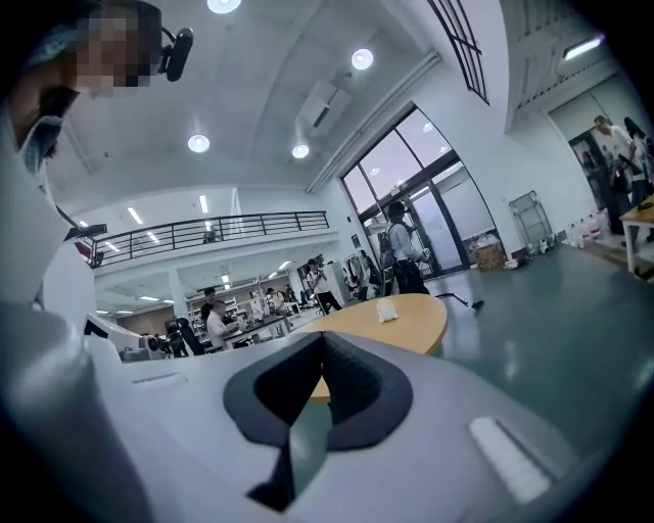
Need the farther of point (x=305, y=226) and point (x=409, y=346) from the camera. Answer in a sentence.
That's point (x=305, y=226).
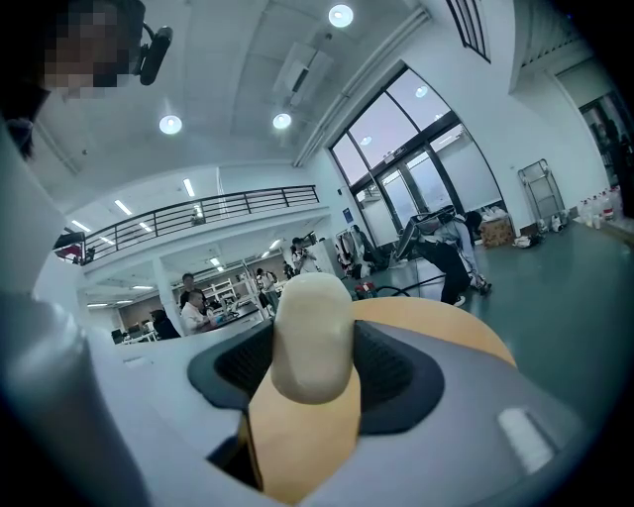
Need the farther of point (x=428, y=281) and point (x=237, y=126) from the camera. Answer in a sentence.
That's point (x=237, y=126).
